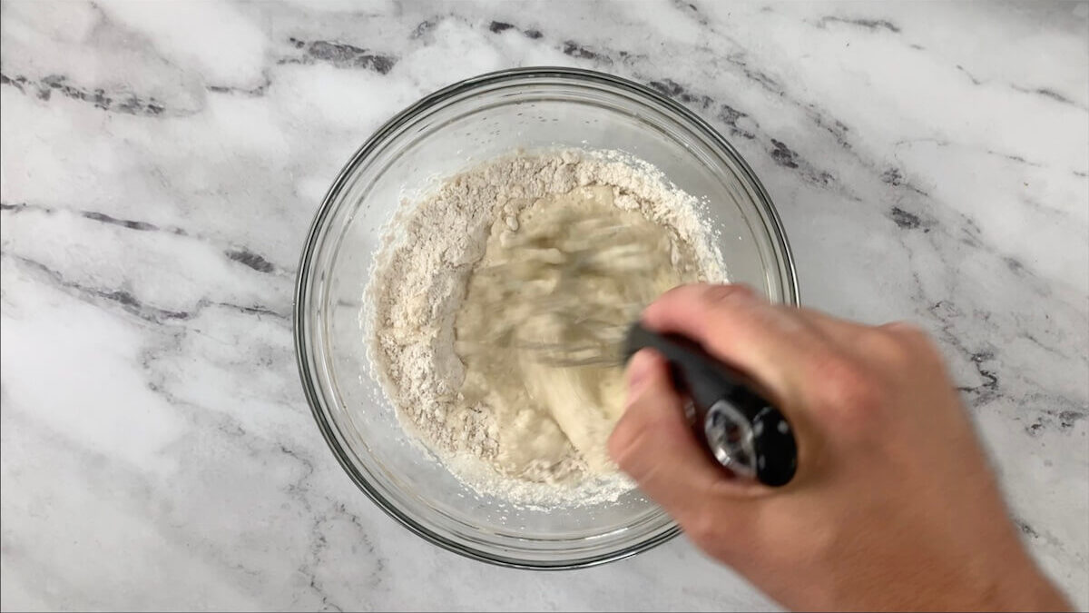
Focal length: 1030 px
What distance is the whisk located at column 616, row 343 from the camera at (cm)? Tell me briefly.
About 49.3 cm from the camera.
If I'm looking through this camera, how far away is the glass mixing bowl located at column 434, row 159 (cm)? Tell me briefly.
The camera is 51.3 cm from the glass mixing bowl located at column 434, row 159.
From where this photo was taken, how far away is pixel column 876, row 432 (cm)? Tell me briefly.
The depth is 36.0 cm.
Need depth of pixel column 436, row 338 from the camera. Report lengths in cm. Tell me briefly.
It's about 50.2 cm away.
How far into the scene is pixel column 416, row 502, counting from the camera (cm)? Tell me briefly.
Around 50.7 cm.
